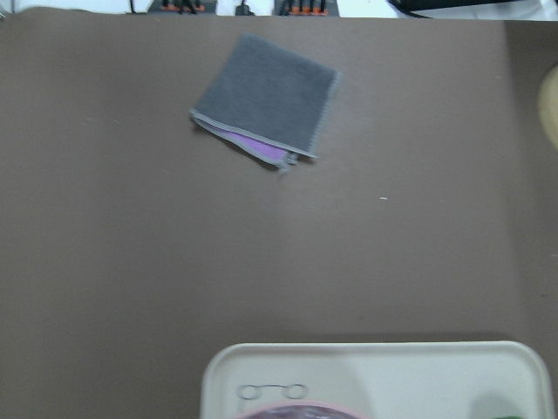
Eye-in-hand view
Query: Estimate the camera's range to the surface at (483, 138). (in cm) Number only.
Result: 43.9
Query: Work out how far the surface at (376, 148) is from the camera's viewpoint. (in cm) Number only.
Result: 43.0
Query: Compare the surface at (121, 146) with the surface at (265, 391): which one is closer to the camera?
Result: surface at (265, 391)
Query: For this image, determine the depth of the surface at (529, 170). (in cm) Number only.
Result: 43.1
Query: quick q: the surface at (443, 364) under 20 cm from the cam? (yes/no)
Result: No.
